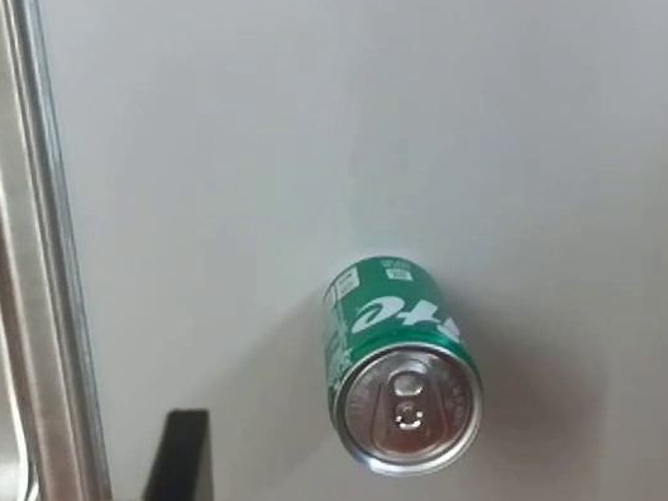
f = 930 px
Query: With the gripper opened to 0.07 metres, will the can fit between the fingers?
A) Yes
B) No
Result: A
